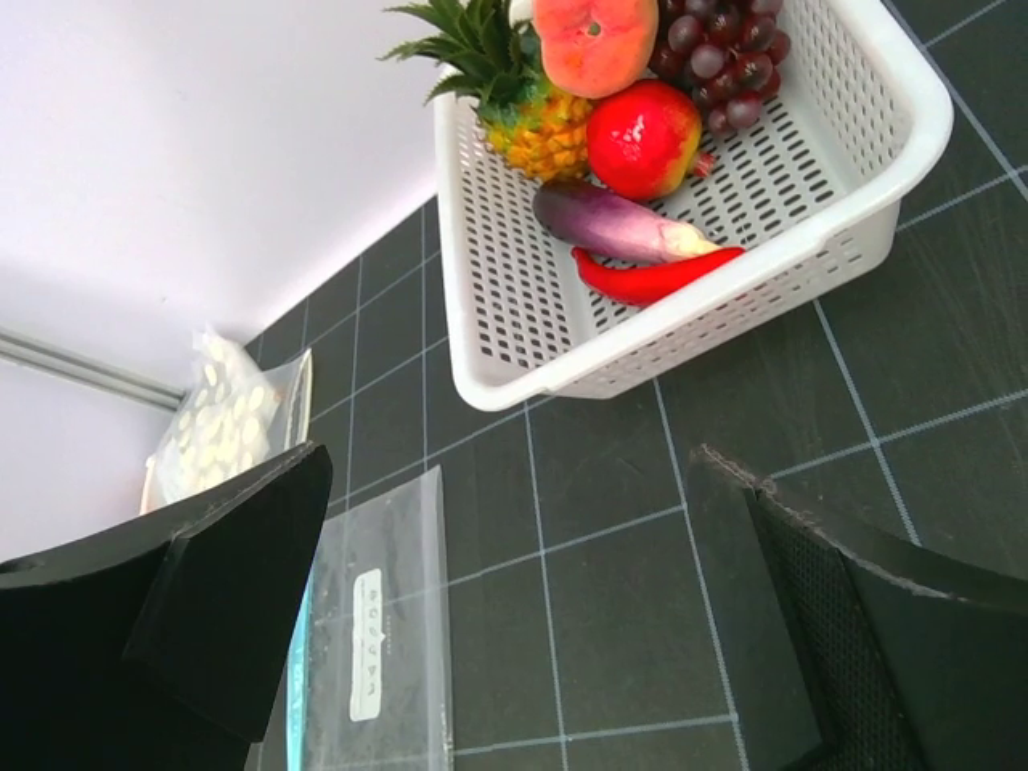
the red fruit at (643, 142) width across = 7.2 centimeters.
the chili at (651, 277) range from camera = 38.9 centimeters.
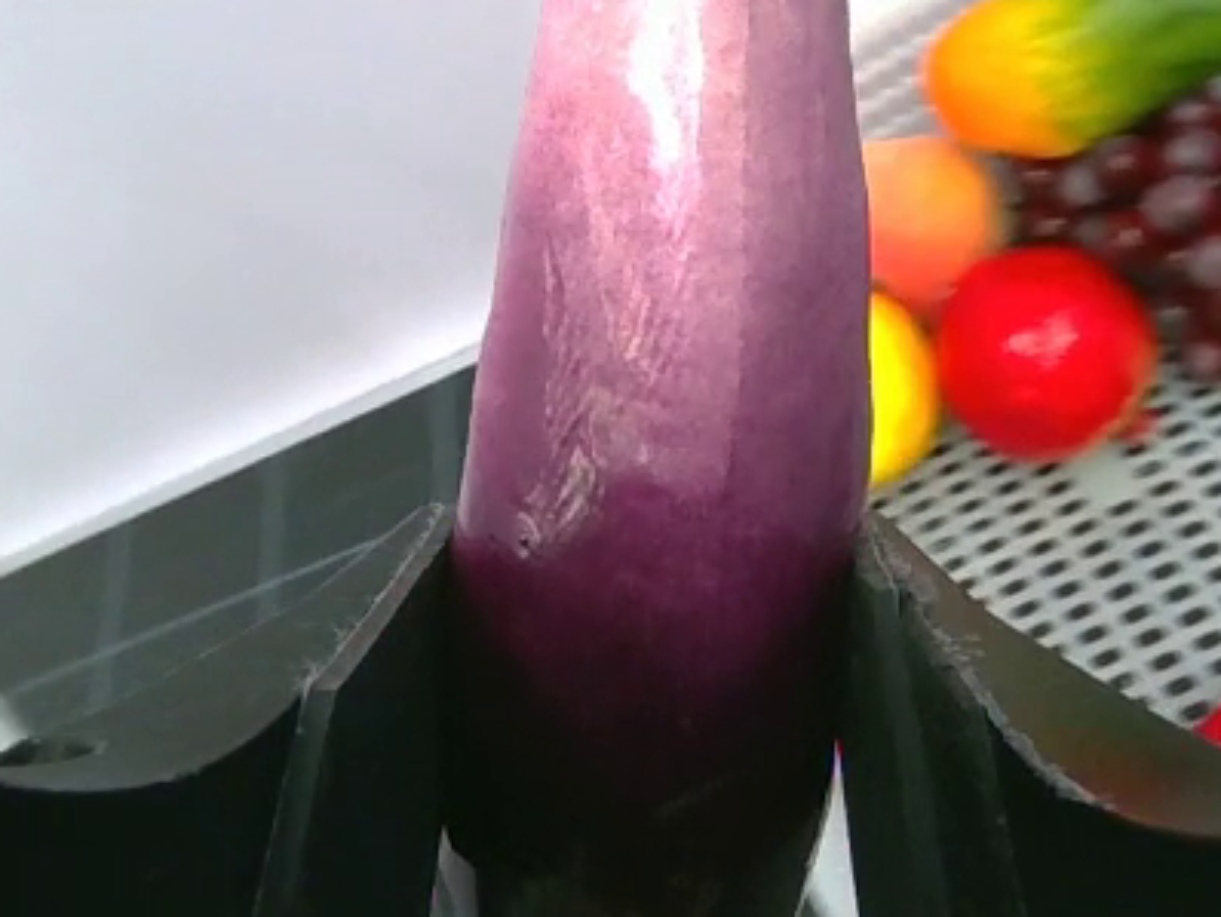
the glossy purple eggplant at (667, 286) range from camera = 10.7 centimeters.
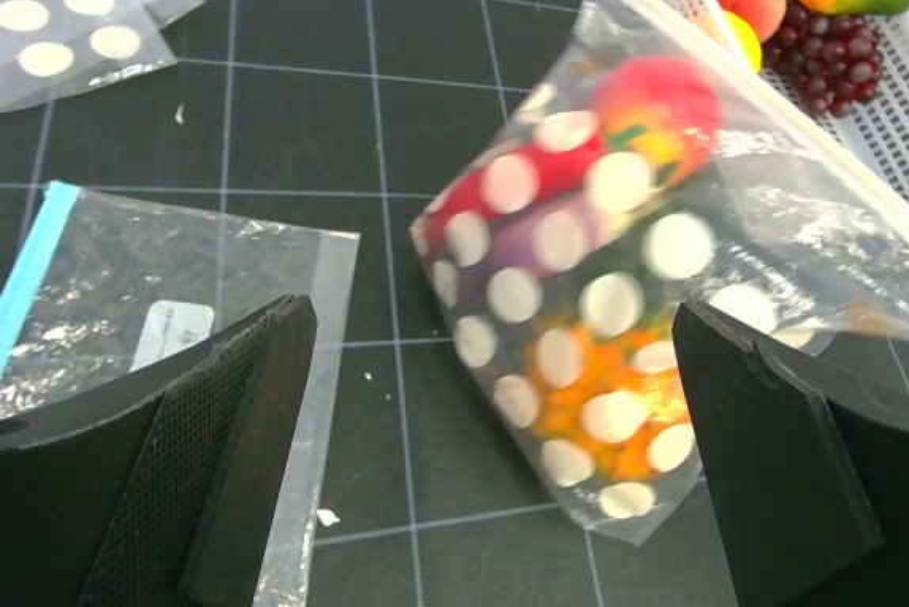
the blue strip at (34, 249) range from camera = 34.3 centimeters.
